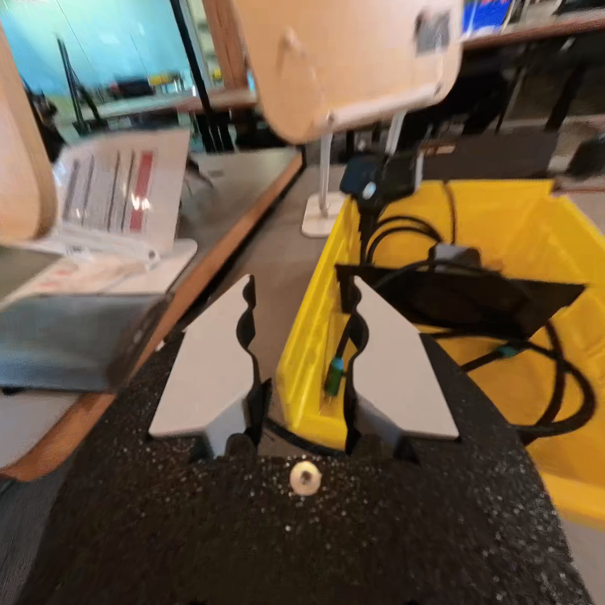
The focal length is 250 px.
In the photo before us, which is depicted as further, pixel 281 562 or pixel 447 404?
pixel 447 404

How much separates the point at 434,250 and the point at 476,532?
287 mm

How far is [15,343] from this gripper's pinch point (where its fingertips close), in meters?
0.309

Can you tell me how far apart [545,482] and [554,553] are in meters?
0.136

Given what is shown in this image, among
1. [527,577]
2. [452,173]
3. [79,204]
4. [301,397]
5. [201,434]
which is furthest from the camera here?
[452,173]

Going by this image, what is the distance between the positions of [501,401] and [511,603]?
23.2cm

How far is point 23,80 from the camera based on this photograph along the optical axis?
135.59 inches

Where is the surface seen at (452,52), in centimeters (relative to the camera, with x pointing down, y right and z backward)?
(-37.9, 22.7, -38.4)

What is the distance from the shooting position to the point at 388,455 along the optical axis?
6.8cm

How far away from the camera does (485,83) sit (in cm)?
132.1

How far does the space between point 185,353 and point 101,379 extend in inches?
7.69

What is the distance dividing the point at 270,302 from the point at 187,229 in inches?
7.99

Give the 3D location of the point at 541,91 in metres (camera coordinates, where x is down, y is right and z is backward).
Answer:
(-2.321, 2.633, -2.797)

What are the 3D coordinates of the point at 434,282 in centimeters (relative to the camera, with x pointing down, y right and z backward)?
(-1.9, 12.2, -23.4)

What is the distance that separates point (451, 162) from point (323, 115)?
0.383 metres

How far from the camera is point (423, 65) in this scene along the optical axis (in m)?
0.370

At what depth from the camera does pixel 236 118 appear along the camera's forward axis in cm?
182.2

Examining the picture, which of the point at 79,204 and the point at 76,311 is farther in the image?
the point at 79,204

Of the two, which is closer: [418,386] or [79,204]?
[418,386]

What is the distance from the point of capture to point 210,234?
39.5 cm

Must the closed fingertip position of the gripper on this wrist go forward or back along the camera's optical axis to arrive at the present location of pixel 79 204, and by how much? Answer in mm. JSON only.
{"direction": "forward", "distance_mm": 251}

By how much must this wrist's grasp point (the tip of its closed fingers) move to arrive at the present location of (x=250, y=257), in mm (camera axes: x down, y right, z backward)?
(-60, -87, -273)

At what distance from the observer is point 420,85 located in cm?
37.9

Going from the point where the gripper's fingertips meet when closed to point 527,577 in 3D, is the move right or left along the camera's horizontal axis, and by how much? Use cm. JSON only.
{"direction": "right", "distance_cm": 3.4}

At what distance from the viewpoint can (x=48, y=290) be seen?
0.324m

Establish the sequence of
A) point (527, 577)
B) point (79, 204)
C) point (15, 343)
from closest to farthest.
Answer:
1. point (527, 577)
2. point (15, 343)
3. point (79, 204)

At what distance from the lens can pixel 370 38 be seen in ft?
1.063
